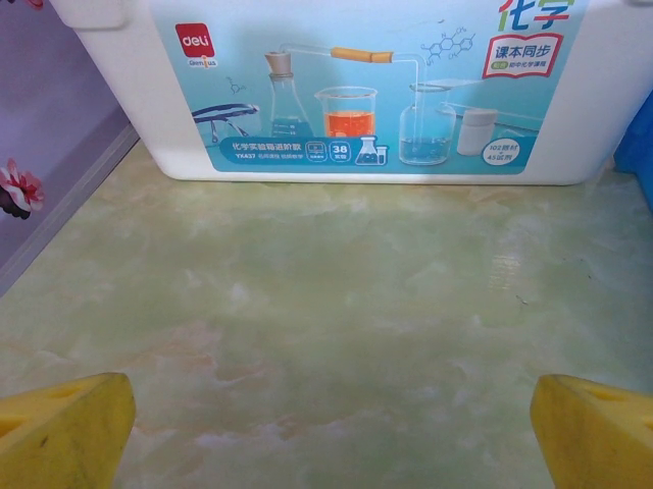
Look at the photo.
Question: Need depth of the spot at (180,71) from the camera.
Answer: 0.198 m

Question: Measured from the camera, is the spot at (372,95) farther than the spot at (504,465)? (Y/N)
Answer: Y

Question: Where along the depth axis is the spot at (586,275), counting from the camera?
Answer: 0.195 m

Question: Please tell me whether the spot at (543,73) or the spot at (254,147) is farther from the camera.
Answer: the spot at (254,147)

Question: What is the Euclidean distance between the spot at (543,73) and the spot at (504,465)?
Answer: 0.164 m

Question: I'd like the distance from the camera to the spot at (140,314).
Answer: 0.202 m

